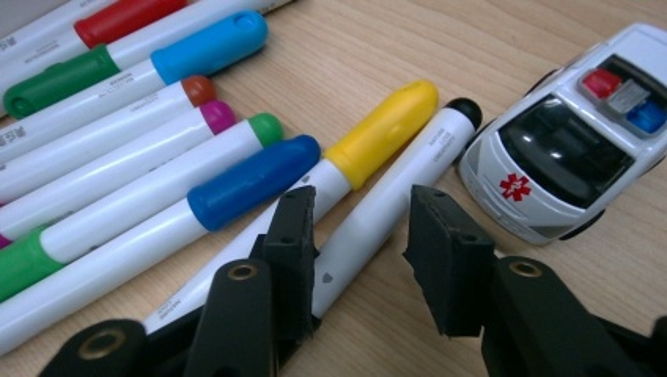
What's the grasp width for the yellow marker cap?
The width across the yellow marker cap works out to 0.6 in.
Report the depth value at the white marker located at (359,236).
The white marker located at (359,236) appears at a camera distance of 4.2 in.
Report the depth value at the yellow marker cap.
The image puts the yellow marker cap at a depth of 4.6 in.
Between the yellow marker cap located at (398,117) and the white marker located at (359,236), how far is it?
The distance separating the white marker located at (359,236) and the yellow marker cap located at (398,117) is roughly 1.7 in.
